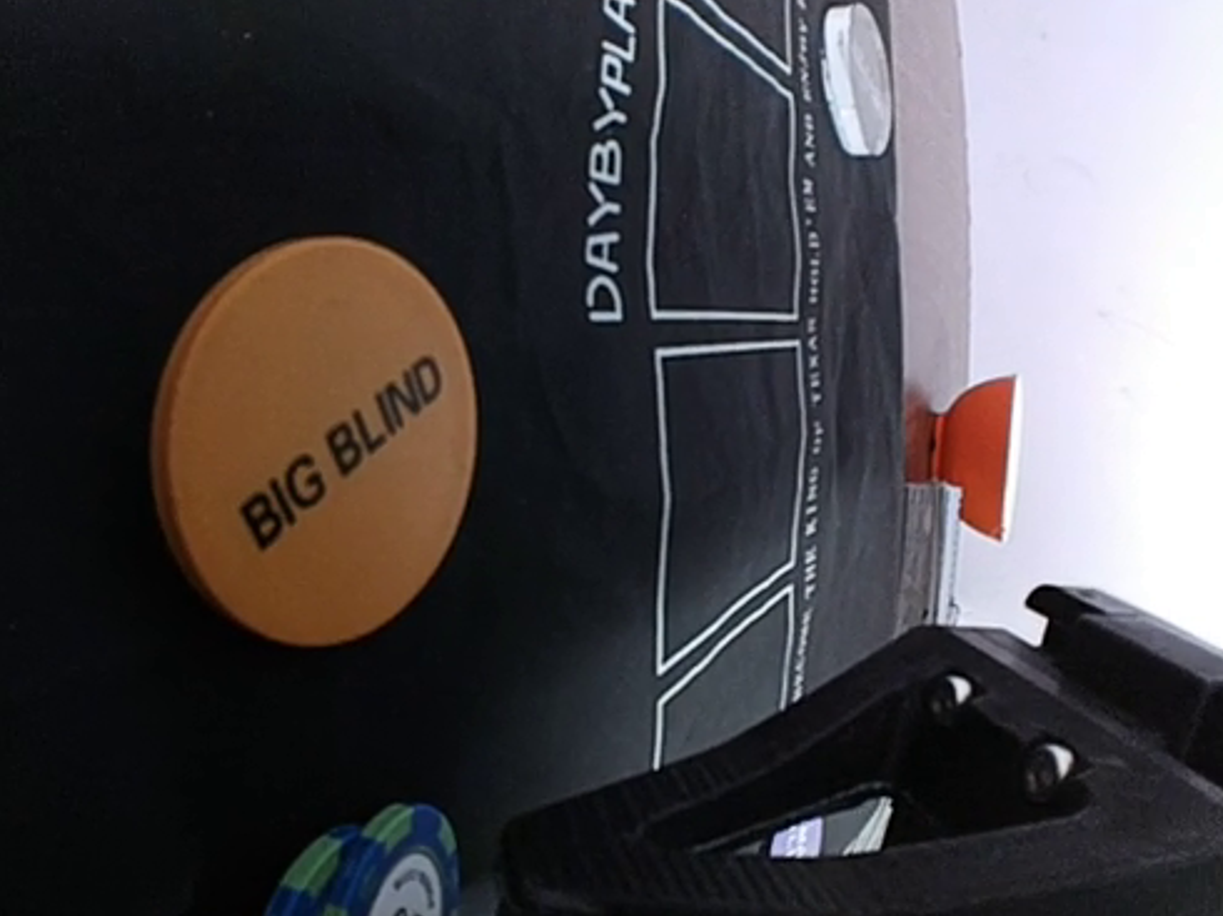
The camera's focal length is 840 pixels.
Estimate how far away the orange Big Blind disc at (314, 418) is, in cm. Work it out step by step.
Real size ≈ 4.6 cm
Edge pixels: (314, 240), (314, 645)
Apparent size = 645 - 240 = 405 px
Distance = focal length × real size / apparent size = 840 × 4.6 / 405 = 9.5 cm
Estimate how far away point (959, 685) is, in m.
0.111
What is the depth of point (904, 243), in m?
0.404
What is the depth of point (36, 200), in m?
0.060
